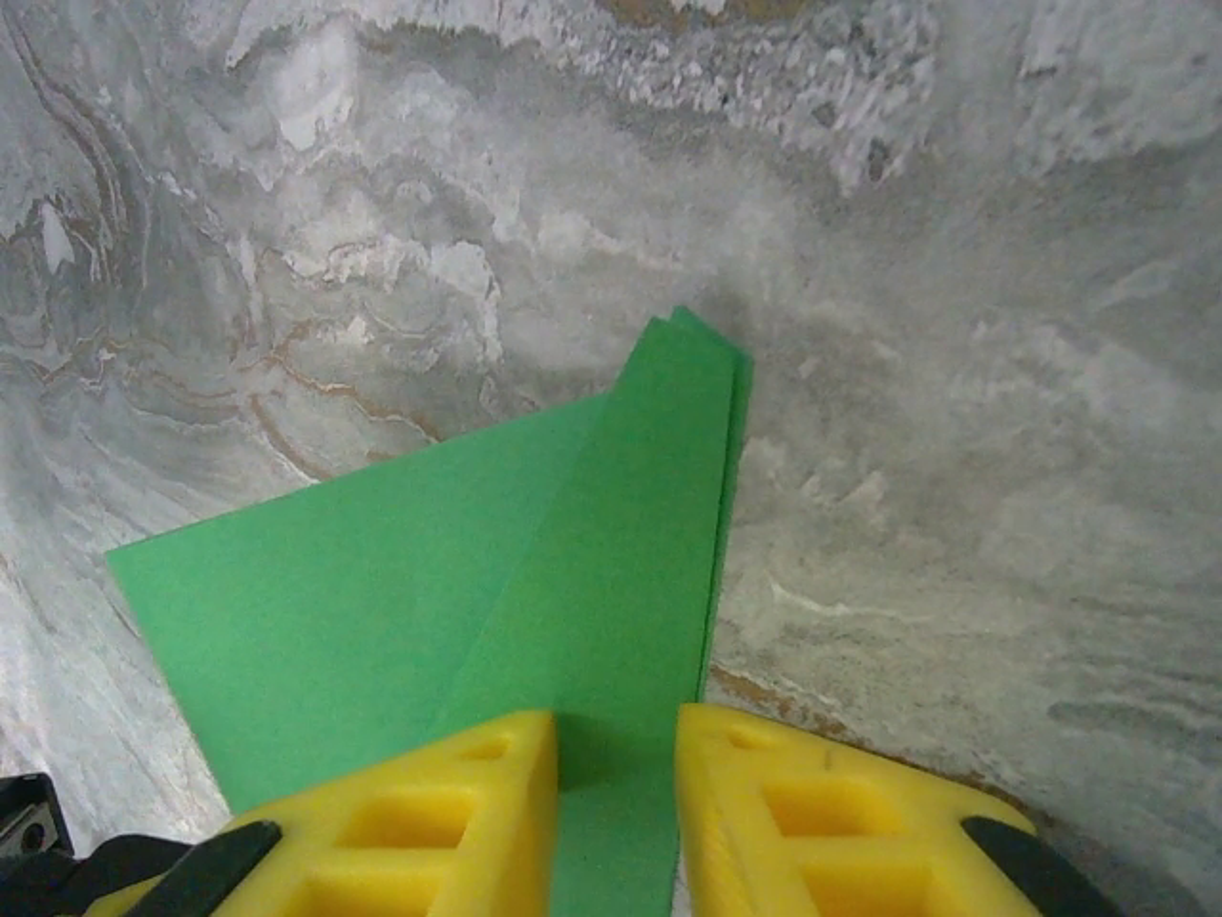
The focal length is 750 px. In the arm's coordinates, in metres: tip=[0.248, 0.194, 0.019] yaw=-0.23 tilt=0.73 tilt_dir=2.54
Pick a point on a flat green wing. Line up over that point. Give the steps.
Flat green wing: at (573, 574)
Spot straight below the gripper: (622, 741)
Error right in the image ~ -0.003 m
Error up in the image ~ 0.022 m
Image right, in the arm's axes = (cos(yaw), sin(yaw)) = (cos(-0.23), sin(-0.23)) = (0.974, -0.228)
Image up, in the arm's axes = (-sin(yaw), cos(yaw)) = (0.228, 0.974)
Move = error right * image right + error up * image up = -0.003 * (0.974, -0.228) + 0.022 * (0.228, 0.974) = (0.002, 0.022) m
New position = tip + move = (0.248, 0.194) + (0.002, 0.022) = (0.250, 0.216) m
Distance to move = sqrt(0.002**2 + 0.022**2) = 0.022 m
Lined up already (within 0.02 m)? 0.022 >= 0.02, so no
